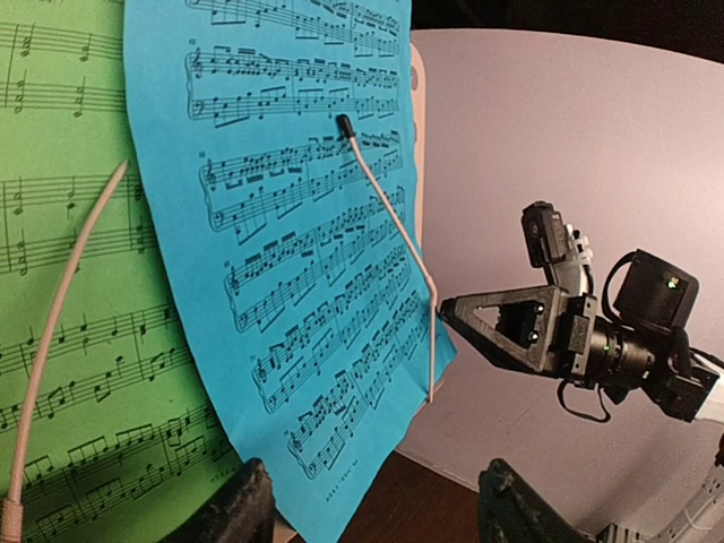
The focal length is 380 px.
**Question:** Looking at this photo, what's the depth of the surface at column 117, row 82?
**Answer:** 84 mm

**Question:** How much is the distance from the surface at column 117, row 82 to the surface at column 100, row 322?
**Answer:** 72 mm

**Question:** From the camera, how far is the surface at column 113, row 128?
**Answer:** 88 mm

**Question:** What's the distance to the surface at column 299, row 158 from the camera position?
**Answer:** 162 mm

**Question:** Please tell me whether the surface at column 474, row 266 or the surface at column 337, row 162 is farther from the camera.
**Answer:** the surface at column 474, row 266

